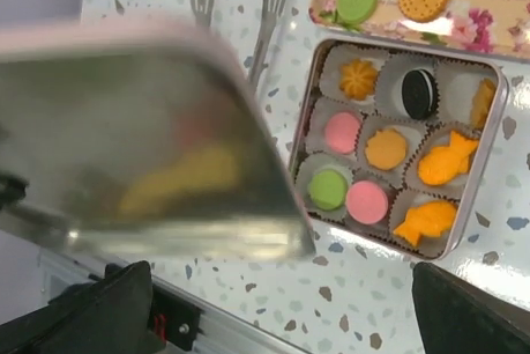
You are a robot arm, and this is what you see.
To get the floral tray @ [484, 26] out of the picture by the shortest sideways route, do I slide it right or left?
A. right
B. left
A

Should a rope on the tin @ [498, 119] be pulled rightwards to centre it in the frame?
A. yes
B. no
B

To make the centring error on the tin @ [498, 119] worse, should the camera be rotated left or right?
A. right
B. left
B

